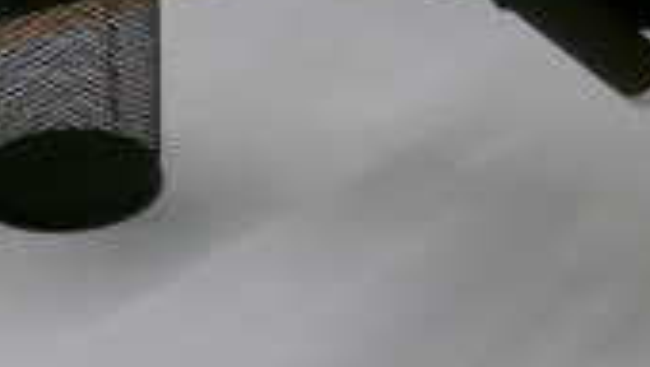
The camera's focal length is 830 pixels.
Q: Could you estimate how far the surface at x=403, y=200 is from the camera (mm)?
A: It's 372 millimetres away.
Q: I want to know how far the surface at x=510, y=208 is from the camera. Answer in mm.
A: 373 millimetres, roughly.
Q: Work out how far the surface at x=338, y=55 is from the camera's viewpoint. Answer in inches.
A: Its depth is about 20.7 inches.
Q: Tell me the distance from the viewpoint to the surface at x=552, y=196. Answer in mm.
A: About 386 millimetres.
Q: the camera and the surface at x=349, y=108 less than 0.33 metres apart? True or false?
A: False
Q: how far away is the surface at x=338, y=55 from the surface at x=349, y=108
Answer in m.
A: Close to 0.083 metres.
